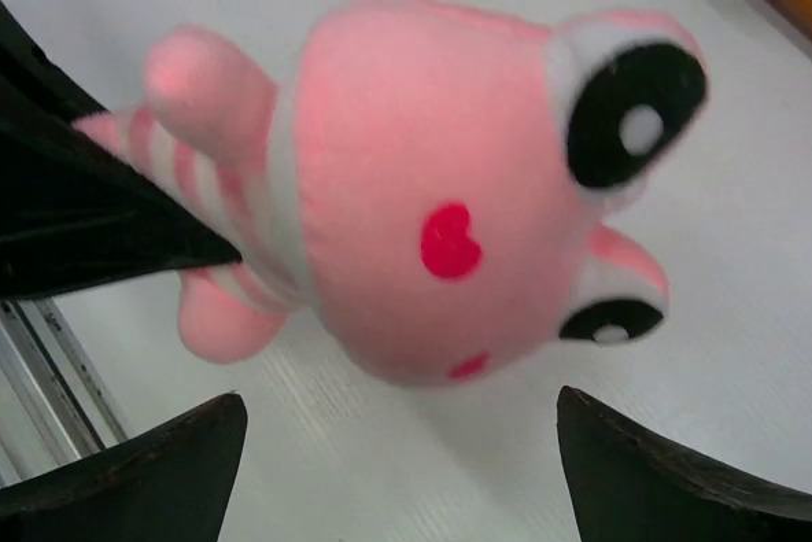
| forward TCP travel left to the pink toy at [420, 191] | 1.4 cm |
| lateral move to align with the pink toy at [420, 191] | Right: 0.6 cm |
